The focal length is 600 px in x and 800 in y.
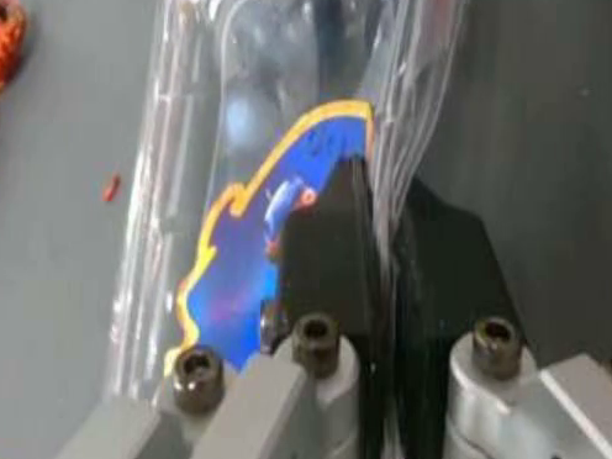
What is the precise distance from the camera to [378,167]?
128 millimetres

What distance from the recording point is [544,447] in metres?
0.078

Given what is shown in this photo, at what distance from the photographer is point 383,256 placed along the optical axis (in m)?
0.117

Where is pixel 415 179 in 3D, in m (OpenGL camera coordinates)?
(0.024, 0.008, -0.127)

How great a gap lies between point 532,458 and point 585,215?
6.0cm

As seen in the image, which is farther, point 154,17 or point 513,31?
point 154,17

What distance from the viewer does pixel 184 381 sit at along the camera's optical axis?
9.0 centimetres

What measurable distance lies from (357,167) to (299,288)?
0.114 ft

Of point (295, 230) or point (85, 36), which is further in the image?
point (85, 36)

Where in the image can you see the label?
(269, 248)

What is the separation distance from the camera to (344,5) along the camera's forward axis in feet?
0.510

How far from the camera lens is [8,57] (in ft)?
0.977

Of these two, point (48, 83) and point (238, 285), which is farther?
point (48, 83)

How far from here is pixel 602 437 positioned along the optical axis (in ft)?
0.229

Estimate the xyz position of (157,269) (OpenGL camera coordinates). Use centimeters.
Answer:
(-5.0, -1.0, -20.2)

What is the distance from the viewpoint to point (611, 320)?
119 millimetres

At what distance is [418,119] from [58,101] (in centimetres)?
20.4

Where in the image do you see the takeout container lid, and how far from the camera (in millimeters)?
(306,51), 161 millimeters
